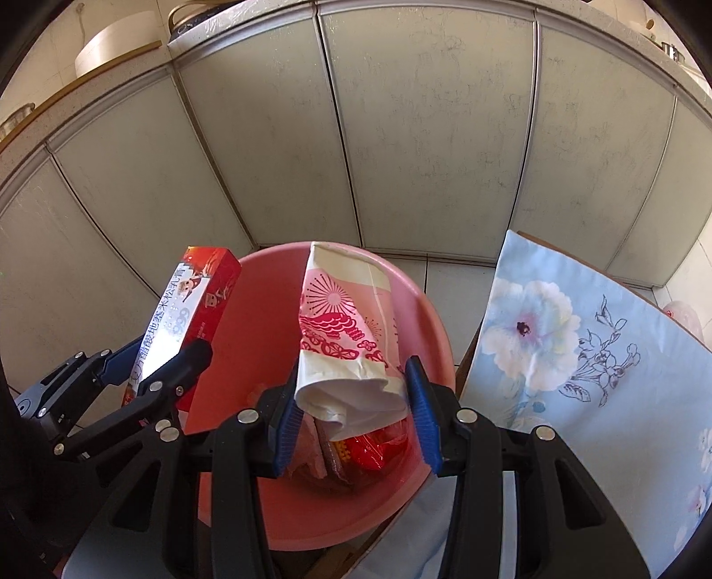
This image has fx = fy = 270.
Going straight from the pink basin near <427, 312> to the floral cloth near <579, 348> covers 0.115 metres.
The pink basin near <427, 312> is at a depth of 0.168 metres.
The distance from the camera to the floral cloth near <579, 348> is 0.140 metres.
Between the crumpled pink paper bag near <352, 343> and the spot at <438, 86>, the nearer to the camera turns out to be the crumpled pink paper bag near <352, 343>.
